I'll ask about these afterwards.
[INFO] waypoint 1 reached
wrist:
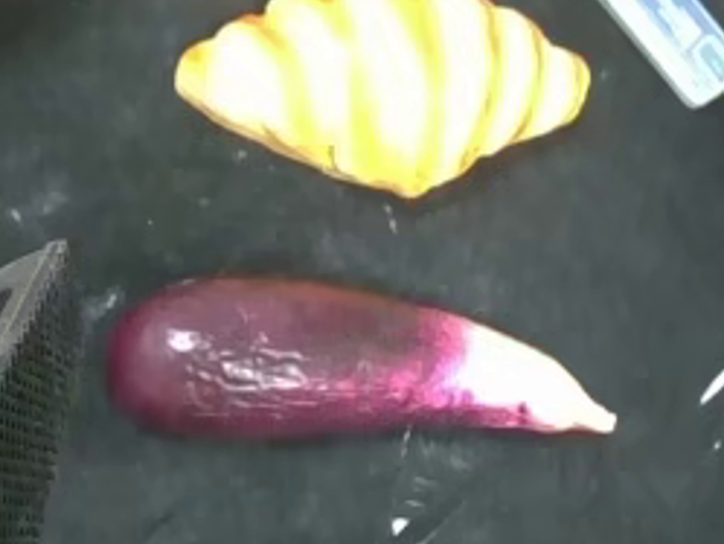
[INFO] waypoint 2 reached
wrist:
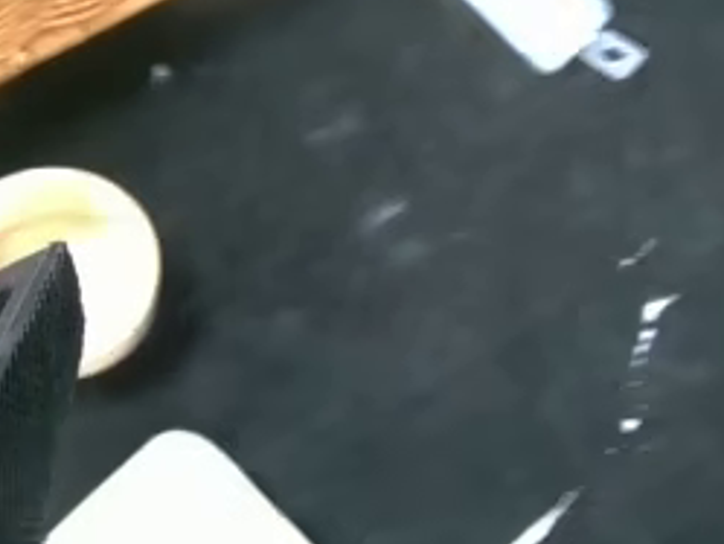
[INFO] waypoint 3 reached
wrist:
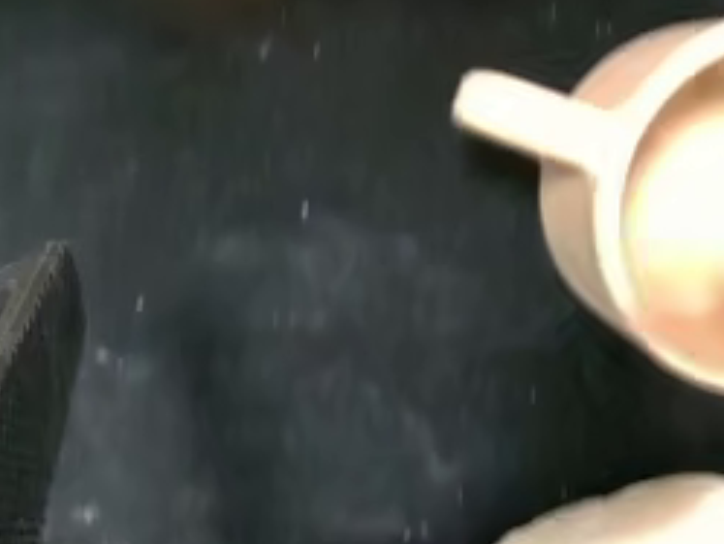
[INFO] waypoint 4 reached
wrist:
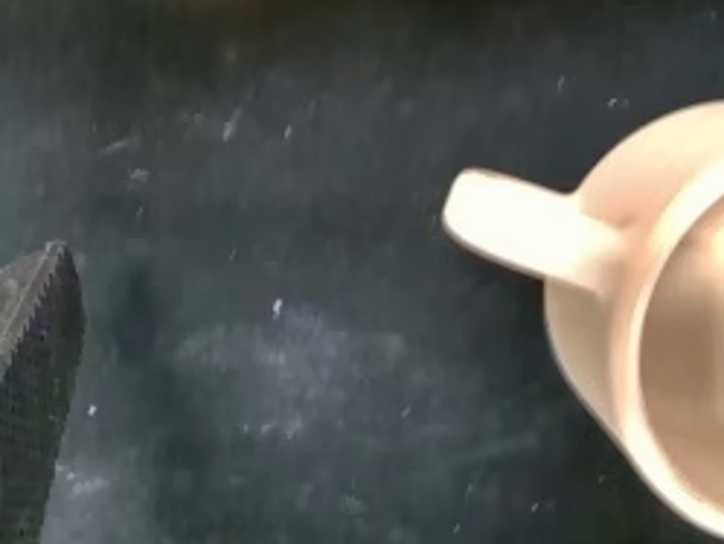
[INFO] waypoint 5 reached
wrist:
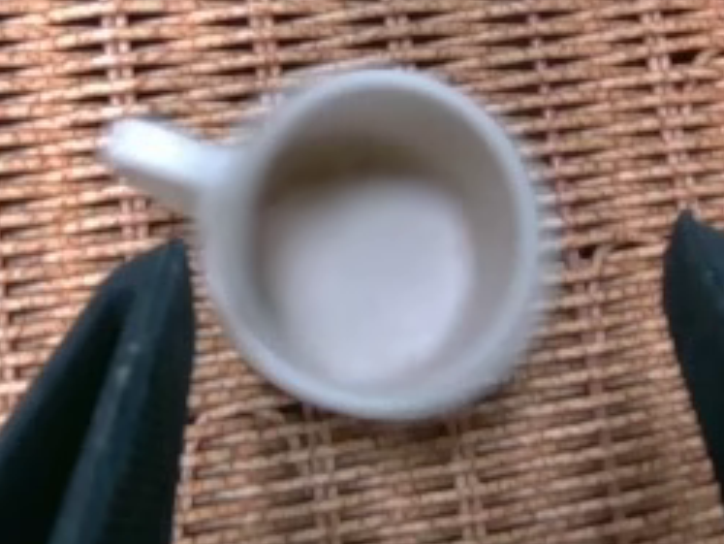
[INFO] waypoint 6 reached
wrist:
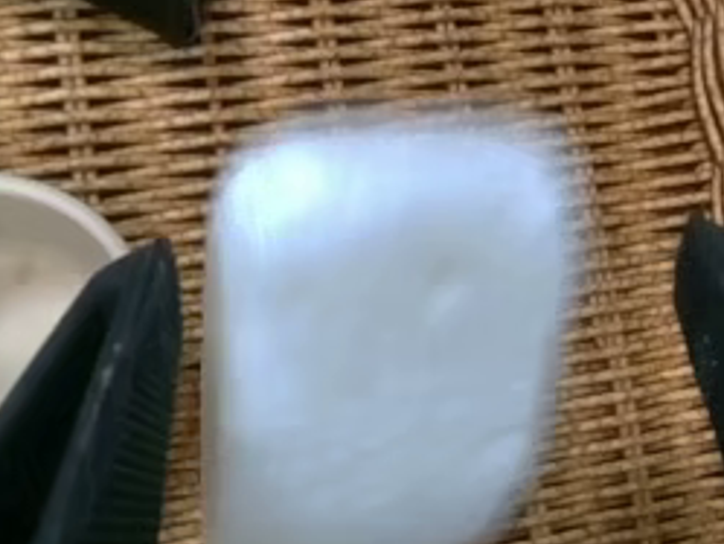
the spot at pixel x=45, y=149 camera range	19.6cm
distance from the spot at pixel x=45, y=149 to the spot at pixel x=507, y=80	10.7cm
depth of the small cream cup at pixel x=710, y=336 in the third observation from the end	13.9cm
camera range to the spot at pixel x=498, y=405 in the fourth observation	15.2cm
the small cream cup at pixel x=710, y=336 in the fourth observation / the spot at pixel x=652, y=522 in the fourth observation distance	3.9cm
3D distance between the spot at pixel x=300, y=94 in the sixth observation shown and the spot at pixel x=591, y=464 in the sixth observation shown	10.6cm
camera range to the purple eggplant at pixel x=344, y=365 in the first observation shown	26.4cm
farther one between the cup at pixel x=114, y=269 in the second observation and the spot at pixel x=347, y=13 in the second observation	The spot at pixel x=347, y=13 in the second observation
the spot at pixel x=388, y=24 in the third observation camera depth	16.2cm
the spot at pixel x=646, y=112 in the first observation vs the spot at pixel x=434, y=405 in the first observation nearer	The spot at pixel x=434, y=405 in the first observation
